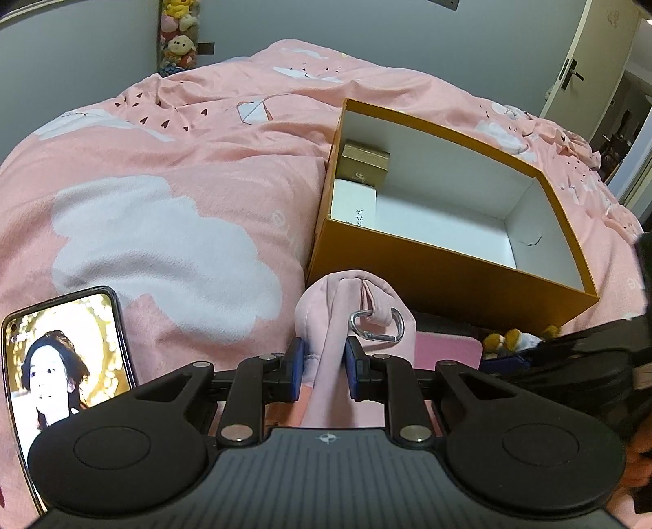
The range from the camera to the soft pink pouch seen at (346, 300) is 16.1 centimetres.
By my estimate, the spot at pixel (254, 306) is 17.1 centimetres from the camera.
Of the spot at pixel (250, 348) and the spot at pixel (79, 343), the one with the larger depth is the spot at pixel (250, 348).
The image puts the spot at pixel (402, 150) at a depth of 35.9 centimetres.
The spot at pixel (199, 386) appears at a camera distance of 7.5 centimetres.
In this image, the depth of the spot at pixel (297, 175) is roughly 30.9 centimetres.
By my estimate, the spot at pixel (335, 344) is 14.2 centimetres from the camera.
